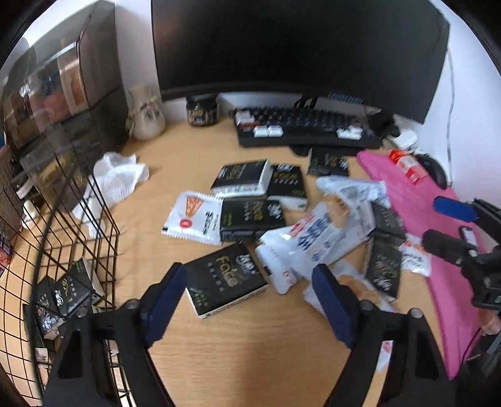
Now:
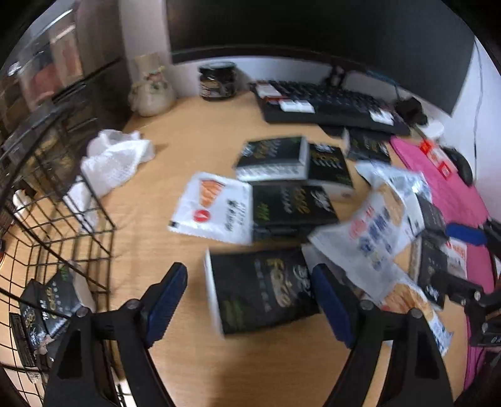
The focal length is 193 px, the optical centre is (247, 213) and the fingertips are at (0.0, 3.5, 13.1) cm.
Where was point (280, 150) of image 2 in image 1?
[245, 173]
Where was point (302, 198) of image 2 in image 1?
[258, 209]
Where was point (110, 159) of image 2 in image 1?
[114, 179]
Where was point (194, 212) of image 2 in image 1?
[180, 221]
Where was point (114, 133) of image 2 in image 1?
[115, 156]
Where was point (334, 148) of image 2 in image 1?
[294, 167]
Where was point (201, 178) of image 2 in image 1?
[187, 195]
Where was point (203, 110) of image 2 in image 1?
[190, 135]
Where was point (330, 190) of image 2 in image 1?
[287, 202]
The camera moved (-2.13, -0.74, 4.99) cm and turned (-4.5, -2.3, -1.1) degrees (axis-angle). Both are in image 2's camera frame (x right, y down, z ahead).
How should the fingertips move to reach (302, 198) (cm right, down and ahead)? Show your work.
Match in image 1: (258, 209)
Lens distortion: small
Corrected for the turn = (258, 209) rotated by (4.5, 2.3, 1.1) degrees = (266, 194)
Shift in x = 266 − 302 = -36 px
Pixels from centre = 266 − 247 = 19 px
Depth = (focal length × move right − pixels from centre × move ahead) ÷ shift = (193 × (-2.13) − 19 × 4.99) ÷ (-36) = (-411.09 − 94.81) ÷ (-36) = -505.9 ÷ (-36) = 14.1 cm
Right of the camera = (x − centre x) × depth ÷ focal length = (302 − 247) × 14.1 ÷ 193 = 4.0 cm
Down from the camera = (y − centre y) × depth ÷ focal length = (198 − 213) × 14.1 ÷ 193 = -1.1 cm
Offset = (right, down, depth) − fingertips = (4.0, -1.1, 14.1) − (0.0, 3.5, 13.1) = (4.0, -4.6, 1.0) cm
Between the fingers? no
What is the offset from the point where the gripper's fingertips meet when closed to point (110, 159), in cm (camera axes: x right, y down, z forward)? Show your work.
Match in image 1: (114, 179)
Lens distortion: too large to triangulate
Estimated depth ≈ 16.3 cm
Right of the camera ≈ -14.8 cm
Down from the camera ≈ -5.8 cm
Offset = (right, down, depth) − fingertips = (-14.8, -5.8, 16.3) − (0.0, 3.5, 13.1) = (-14.8, -9.3, 3.2) cm
Between the fingers? no
